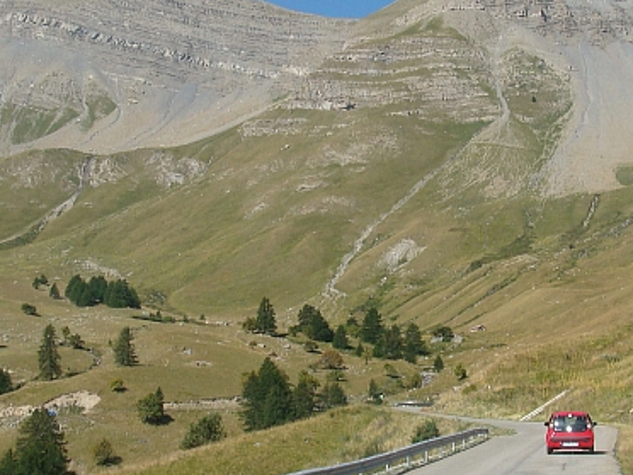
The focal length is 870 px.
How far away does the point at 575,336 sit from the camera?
3005 inches

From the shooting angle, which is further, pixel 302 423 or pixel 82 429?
pixel 82 429

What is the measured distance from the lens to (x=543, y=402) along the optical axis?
59.3 meters

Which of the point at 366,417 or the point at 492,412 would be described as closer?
the point at 366,417

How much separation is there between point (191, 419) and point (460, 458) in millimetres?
47963

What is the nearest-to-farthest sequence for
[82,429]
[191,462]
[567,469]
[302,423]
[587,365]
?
[567,469], [191,462], [302,423], [587,365], [82,429]

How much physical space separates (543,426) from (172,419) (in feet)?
123

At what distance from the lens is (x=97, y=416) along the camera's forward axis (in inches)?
2989

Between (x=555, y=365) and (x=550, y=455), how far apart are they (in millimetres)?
32128

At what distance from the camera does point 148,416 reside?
7432 centimetres

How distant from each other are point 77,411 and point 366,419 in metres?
39.9

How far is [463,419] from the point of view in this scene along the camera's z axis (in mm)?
51874

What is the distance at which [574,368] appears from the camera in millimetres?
60642

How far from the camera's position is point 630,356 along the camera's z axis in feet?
186

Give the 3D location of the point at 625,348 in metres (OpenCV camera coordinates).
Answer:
(21.83, 7.83, 59.73)

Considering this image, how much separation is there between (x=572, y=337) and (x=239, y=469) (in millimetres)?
46557

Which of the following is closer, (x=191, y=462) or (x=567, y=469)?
(x=567, y=469)

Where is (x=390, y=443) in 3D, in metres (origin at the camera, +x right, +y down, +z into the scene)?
(3.25, 8.96, 37.64)

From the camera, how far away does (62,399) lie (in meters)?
78.9

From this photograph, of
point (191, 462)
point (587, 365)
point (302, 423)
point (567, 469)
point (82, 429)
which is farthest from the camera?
point (82, 429)

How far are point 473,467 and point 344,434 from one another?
13285 millimetres

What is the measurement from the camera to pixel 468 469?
2808cm

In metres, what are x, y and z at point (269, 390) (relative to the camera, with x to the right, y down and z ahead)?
(-3.85, 12.90, 73.78)
